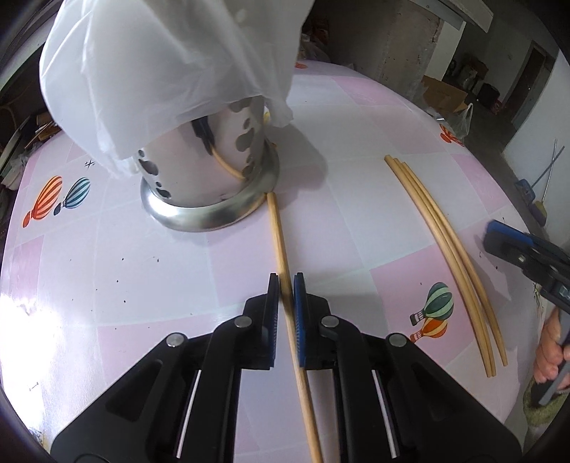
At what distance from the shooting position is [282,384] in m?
0.102

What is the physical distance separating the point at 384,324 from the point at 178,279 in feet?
0.453

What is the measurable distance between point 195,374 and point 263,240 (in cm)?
9.7

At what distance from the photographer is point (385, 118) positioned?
0.790 feet

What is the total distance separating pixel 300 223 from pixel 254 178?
0.046 metres

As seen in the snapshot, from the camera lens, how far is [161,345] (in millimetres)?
61

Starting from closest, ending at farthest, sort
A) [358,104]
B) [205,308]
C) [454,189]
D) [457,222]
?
[205,308] → [457,222] → [454,189] → [358,104]

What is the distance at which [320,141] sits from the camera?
0.200 meters

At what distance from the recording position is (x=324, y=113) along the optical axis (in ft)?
0.742

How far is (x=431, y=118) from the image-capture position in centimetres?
27.8

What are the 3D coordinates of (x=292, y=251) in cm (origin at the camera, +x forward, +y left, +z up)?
(14.4, -0.4, -1.6)

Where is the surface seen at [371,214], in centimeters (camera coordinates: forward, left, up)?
(16.3, -6.7, 0.9)

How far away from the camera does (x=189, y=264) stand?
13.2 centimetres

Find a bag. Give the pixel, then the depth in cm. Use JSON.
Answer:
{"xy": [160, 71], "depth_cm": 4.8}

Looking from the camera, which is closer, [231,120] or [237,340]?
[237,340]

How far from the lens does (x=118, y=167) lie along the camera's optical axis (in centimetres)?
9.1

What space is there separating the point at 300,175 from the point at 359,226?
63 millimetres

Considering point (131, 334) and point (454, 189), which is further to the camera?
point (454, 189)
